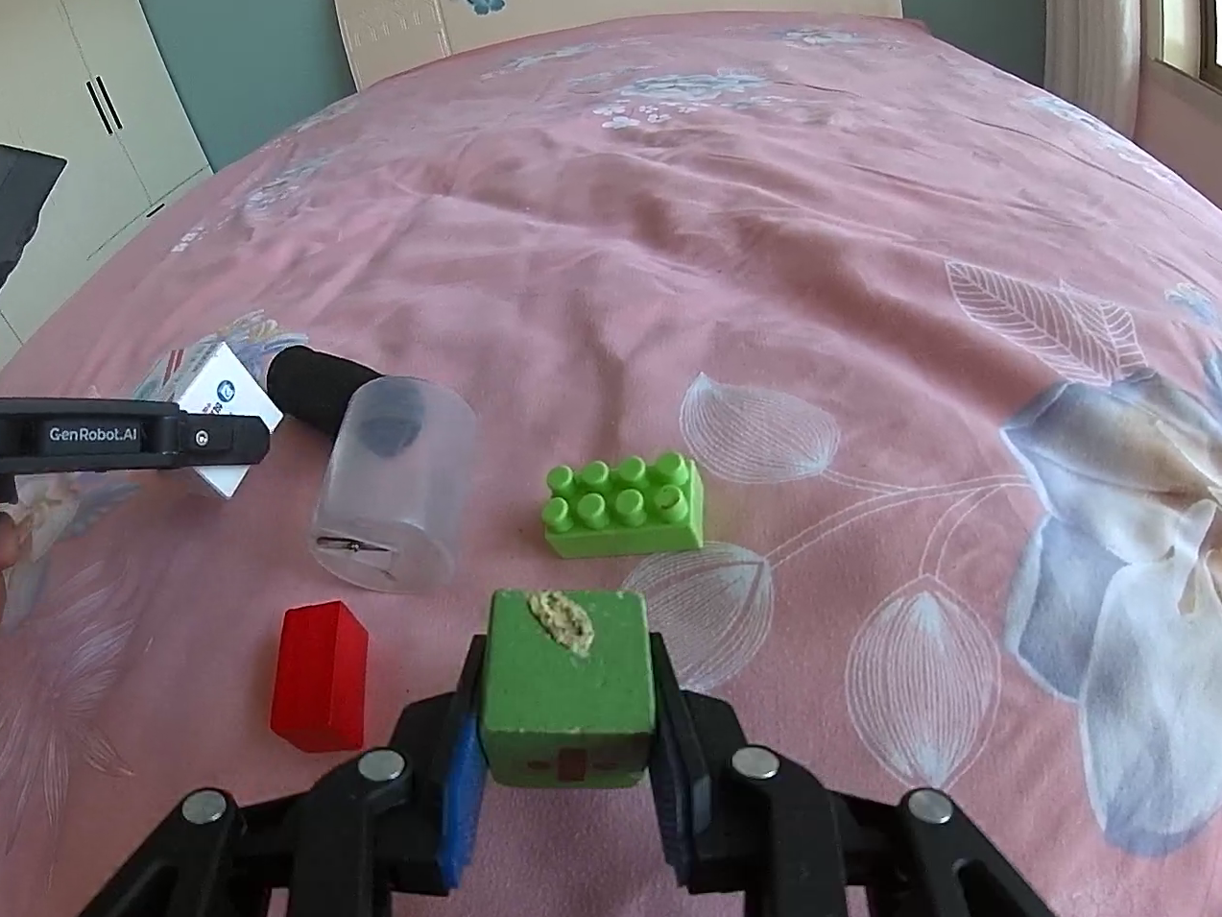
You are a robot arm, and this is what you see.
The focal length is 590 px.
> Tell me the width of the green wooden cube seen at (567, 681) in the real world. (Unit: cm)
My estimate is 2.9 centimetres.
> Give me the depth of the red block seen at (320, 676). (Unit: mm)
Roughly 146 millimetres from the viewpoint.
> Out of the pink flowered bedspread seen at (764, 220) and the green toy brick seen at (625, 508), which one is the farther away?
The pink flowered bedspread is the more distant one.
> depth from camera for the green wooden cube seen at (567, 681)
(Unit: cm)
Around 9.6 centimetres.
